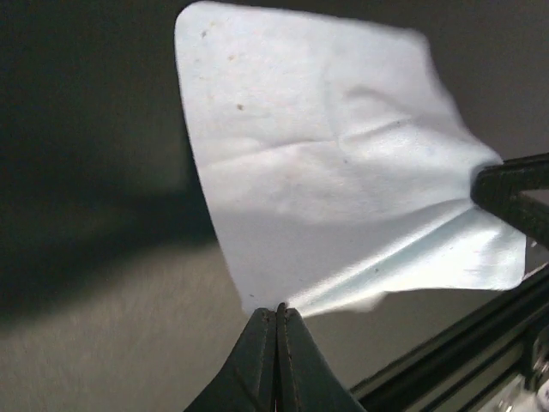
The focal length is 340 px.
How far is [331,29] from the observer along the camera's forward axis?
0.482ft

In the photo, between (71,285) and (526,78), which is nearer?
(71,285)

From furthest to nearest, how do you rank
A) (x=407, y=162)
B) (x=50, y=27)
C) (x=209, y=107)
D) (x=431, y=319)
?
(x=431, y=319) > (x=407, y=162) > (x=209, y=107) > (x=50, y=27)

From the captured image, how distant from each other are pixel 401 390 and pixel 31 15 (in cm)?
27.6

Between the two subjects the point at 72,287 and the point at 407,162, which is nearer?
the point at 72,287

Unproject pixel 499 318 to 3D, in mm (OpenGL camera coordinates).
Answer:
(196, -96, -291)

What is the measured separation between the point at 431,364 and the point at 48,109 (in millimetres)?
276

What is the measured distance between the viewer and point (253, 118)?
13.4 centimetres

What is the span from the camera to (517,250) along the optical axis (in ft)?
0.53

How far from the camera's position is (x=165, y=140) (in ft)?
0.40

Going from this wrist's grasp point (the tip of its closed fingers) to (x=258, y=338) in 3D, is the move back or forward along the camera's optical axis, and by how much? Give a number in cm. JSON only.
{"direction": "back", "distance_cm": 2.4}

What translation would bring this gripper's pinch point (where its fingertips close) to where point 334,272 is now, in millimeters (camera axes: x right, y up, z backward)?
(24, 7, -42)

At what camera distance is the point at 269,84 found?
13.5 cm

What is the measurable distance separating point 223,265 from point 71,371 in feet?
0.21

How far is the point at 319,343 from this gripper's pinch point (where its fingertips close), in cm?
9.4

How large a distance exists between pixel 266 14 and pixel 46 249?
11.6 cm

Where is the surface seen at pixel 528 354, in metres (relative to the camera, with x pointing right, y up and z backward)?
(0.238, -0.136, -0.313)

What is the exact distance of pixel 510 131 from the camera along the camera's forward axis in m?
0.24

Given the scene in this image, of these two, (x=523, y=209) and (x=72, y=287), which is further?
(x=523, y=209)

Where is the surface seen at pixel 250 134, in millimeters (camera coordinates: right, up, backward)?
(-10, 30, -135)

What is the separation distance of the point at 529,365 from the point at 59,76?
0.42 metres

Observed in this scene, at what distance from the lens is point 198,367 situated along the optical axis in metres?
0.14

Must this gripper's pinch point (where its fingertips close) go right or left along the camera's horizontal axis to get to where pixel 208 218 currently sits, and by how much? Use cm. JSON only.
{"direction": "left", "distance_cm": 2.7}

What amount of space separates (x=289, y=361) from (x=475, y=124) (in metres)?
0.22

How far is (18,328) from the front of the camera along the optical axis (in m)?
0.11

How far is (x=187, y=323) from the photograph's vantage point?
0.14m

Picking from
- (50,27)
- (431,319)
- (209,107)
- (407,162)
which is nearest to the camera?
(50,27)
